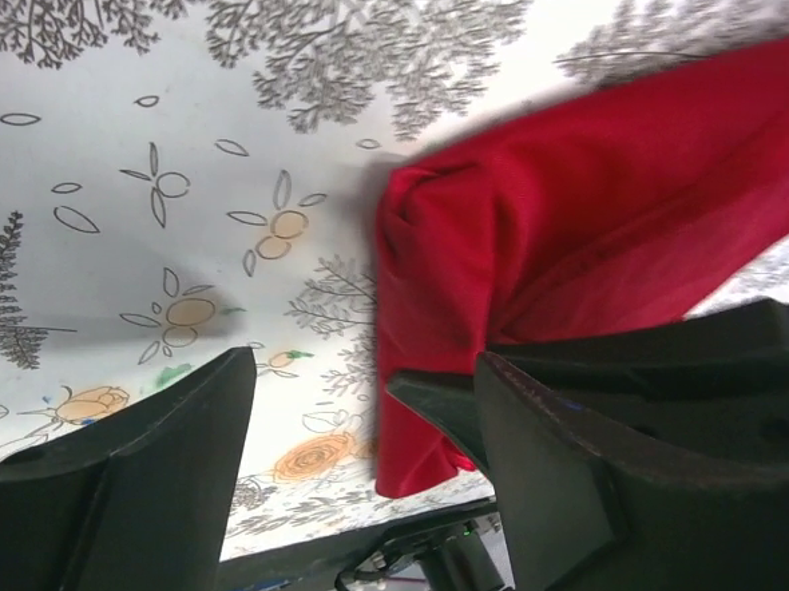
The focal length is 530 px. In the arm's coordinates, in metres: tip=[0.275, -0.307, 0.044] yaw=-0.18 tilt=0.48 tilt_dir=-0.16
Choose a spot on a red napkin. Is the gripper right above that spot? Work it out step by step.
Red napkin: pixel (601, 211)
Where the gripper would land: (324, 302)
Offset right in the image ≈ 0.093 m
Offset up in the image ≈ 0.013 m
Image right, in the arm's axes = (cos(yaw), sin(yaw)) = (cos(-0.18), sin(-0.18)) = (0.984, -0.179)
Image up, in the arm's axes = (-sin(yaw), cos(yaw)) = (0.179, 0.984)
Move = offset right × image right + offset up × image up = 0.093 × (0.984, -0.179) + 0.013 × (0.179, 0.984) = (0.094, -0.004) m
Target = tip + move = (0.275, -0.307) + (0.094, -0.004) = (0.369, -0.311) m
Distance to move = √(0.094² + (-0.004)²) = 0.094 m
Lined up (within 0.02 m)? 0.094 ≥ 0.02, so no
